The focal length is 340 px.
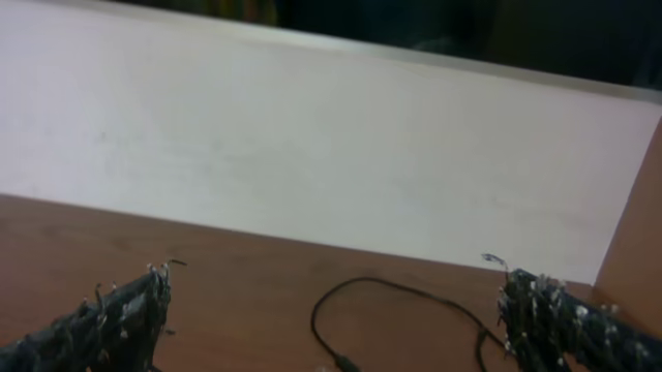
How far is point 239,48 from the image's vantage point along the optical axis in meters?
0.568

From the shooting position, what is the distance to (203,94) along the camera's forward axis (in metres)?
0.589

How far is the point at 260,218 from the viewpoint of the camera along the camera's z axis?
0.647 meters

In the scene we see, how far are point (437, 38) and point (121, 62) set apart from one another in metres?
0.563

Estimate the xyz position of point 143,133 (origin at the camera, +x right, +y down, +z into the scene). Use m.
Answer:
(-0.336, -0.092, 0.609)

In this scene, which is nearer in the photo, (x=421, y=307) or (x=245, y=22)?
(x=421, y=307)

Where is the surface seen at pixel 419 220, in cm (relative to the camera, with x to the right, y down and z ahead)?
(17.6, 7.0, 64.3)

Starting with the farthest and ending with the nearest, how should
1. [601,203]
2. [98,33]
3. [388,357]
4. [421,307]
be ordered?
[601,203] > [98,33] > [421,307] > [388,357]

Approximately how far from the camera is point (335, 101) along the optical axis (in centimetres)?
58.7

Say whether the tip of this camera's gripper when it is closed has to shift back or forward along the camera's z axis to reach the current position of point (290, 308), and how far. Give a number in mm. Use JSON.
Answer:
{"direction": "forward", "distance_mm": 364}

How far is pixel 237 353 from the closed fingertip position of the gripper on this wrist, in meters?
0.329

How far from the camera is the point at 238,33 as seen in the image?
563 mm

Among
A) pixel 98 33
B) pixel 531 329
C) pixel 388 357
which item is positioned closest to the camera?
pixel 531 329

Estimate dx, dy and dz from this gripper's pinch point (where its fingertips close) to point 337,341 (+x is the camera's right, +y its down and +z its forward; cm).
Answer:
(1.3, 15.9, 31.8)

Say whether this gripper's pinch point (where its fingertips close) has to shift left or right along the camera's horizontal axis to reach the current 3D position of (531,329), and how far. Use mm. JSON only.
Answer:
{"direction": "right", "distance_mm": 48}

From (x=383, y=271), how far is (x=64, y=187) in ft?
2.049

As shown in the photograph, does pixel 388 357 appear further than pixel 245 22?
No

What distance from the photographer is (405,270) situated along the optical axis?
2.017 feet

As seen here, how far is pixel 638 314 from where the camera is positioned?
1.893 ft

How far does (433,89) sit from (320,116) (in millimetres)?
202

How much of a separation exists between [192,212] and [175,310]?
0.261 m

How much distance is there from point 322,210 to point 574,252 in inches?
19.86

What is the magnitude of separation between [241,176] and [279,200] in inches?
3.34

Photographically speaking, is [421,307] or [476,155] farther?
[476,155]

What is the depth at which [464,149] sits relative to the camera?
0.605 meters

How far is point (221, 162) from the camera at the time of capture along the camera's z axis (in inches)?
24.42

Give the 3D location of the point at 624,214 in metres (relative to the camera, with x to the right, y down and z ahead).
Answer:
(0.564, 0.057, 0.632)
